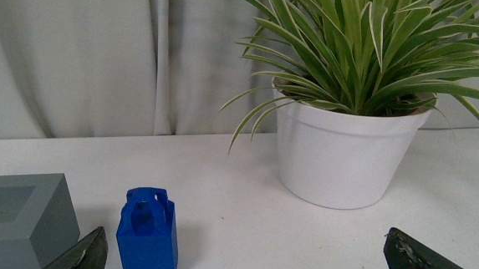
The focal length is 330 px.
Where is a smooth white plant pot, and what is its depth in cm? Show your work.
Position in the image: (345, 156)
Edges: (278, 153), (400, 160)
Apparent span = sqrt((400 - 278)^2 + (160 - 153)^2) = 122 px
Physical span ≈ 14.3 cm
Distance from the camera = focal length * physical span / apparent span = 330 * 14.3 / 122 = 38.7 cm
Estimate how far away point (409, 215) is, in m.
0.40
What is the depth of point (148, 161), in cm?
51.6
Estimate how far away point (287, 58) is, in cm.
41.3
